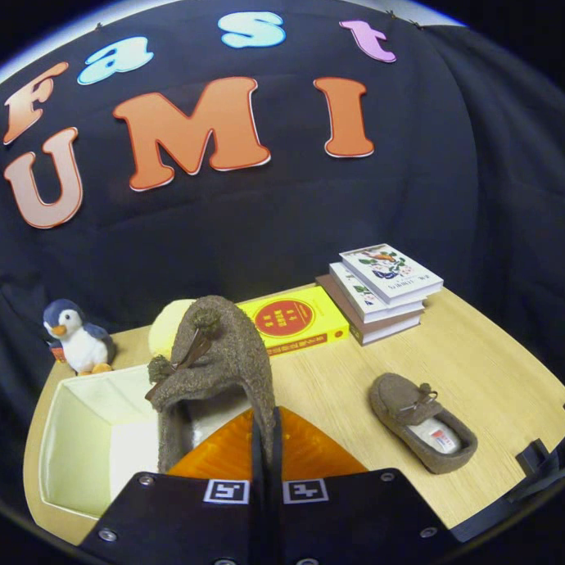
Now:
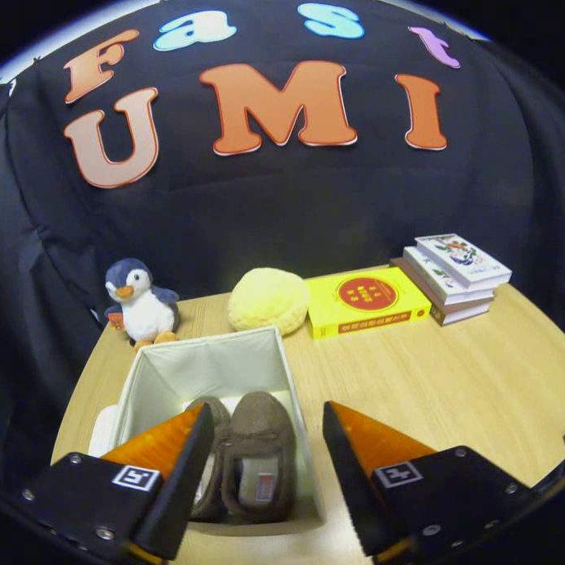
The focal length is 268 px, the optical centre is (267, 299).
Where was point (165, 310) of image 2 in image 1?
[98, 344]
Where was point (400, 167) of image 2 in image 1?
[323, 180]
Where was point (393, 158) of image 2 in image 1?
[314, 171]
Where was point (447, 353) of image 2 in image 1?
[365, 375]
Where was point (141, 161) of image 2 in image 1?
[69, 202]
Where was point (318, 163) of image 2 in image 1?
[234, 187]
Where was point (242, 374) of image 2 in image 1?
[147, 402]
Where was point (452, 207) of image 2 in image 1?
[386, 214]
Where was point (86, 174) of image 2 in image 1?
[25, 216]
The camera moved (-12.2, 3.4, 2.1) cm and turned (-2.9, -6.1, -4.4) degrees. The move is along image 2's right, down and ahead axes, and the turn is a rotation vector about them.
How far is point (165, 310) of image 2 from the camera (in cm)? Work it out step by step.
In image 1: (98, 344)
Lens distortion: too large to triangulate
Depth ≈ 54.9 cm
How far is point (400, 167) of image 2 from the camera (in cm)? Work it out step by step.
In image 1: (323, 180)
Lens distortion: too large to triangulate
Depth ≈ 57.2 cm
